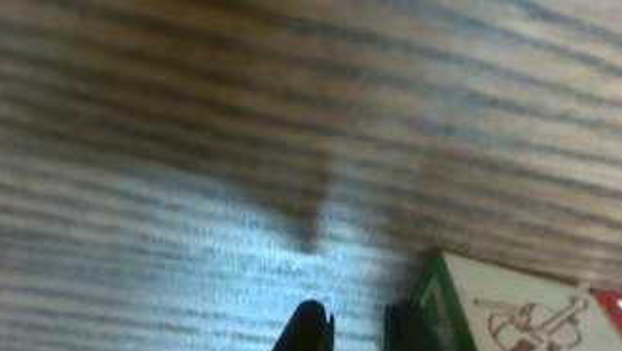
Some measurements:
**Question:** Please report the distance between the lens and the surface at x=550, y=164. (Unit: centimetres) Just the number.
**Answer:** 10.3

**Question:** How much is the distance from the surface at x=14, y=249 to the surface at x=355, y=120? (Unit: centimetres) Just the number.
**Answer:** 6.2

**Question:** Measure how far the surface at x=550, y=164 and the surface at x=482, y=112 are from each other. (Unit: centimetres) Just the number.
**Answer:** 1.6

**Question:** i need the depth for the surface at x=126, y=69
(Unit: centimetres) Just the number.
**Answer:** 9.4

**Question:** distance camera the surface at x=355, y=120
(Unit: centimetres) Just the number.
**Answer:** 9.9

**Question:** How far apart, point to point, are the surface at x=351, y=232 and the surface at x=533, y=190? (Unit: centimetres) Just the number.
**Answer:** 3.2

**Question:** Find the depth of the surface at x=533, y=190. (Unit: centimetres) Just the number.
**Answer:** 10.6

